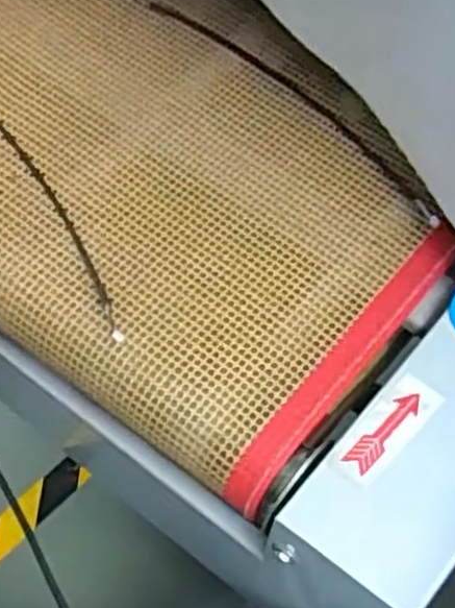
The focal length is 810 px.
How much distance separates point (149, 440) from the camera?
47.0 cm

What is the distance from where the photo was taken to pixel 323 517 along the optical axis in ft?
1.306

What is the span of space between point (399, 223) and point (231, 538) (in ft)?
0.717

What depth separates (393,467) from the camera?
417 millimetres

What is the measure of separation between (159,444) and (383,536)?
0.460 feet

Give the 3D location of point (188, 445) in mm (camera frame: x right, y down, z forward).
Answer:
(-21, 79, 447)

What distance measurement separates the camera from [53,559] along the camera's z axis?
96.1 cm

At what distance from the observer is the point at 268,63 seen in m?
0.576

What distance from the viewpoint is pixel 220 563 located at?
0.521m

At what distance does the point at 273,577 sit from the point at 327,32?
33.6cm

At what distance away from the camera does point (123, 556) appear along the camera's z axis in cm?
96.5

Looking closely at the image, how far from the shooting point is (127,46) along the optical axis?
59.8cm

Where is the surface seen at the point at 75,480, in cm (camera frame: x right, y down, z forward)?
(-19.3, 22.4, 100.9)

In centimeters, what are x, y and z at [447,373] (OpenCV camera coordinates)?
(12.1, 3.9, 44.7)

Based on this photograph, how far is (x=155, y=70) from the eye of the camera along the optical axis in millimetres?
590
